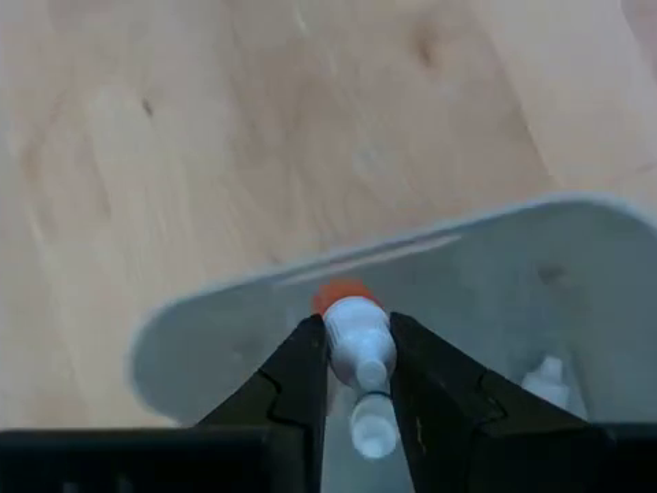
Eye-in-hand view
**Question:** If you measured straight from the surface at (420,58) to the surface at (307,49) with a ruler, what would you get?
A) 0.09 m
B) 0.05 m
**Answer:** B) 0.05 m

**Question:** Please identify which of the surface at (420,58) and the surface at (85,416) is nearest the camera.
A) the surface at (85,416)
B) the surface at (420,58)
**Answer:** B) the surface at (420,58)

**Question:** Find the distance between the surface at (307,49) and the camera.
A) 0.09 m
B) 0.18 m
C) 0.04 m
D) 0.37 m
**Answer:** B) 0.18 m

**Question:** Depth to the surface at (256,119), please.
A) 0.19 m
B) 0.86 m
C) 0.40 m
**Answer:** A) 0.19 m

